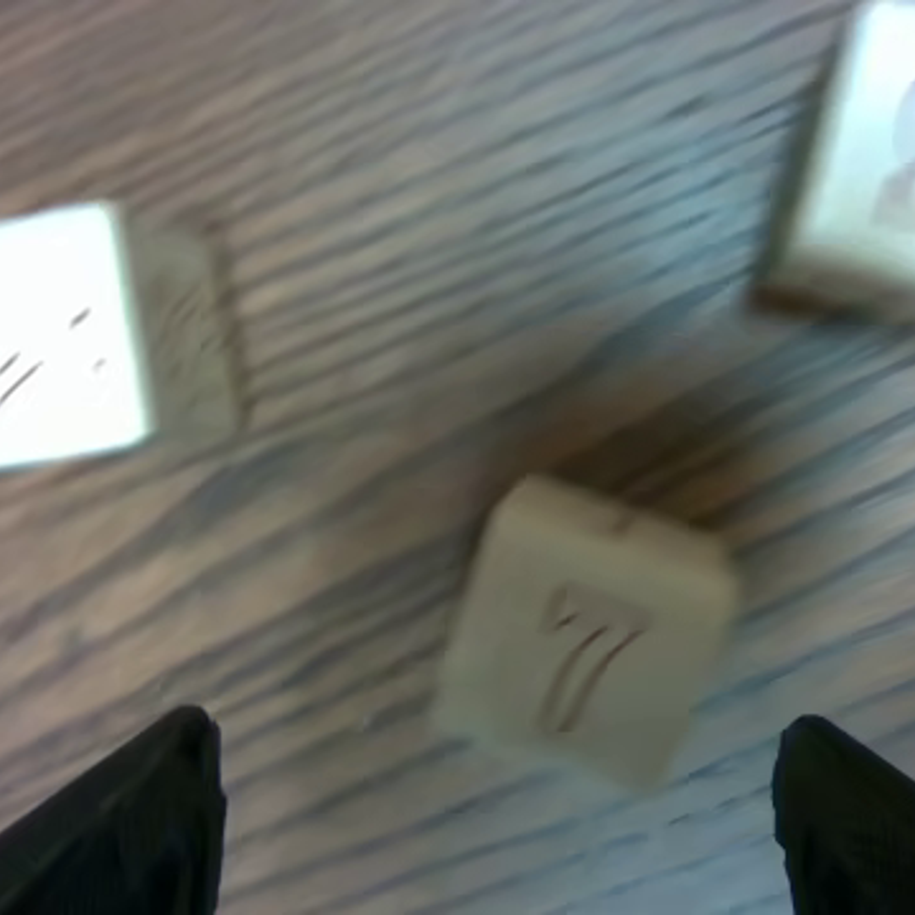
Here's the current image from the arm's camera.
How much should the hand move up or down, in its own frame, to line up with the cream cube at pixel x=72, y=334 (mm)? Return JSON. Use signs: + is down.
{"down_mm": -42}

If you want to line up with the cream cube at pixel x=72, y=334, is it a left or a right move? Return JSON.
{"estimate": "left"}

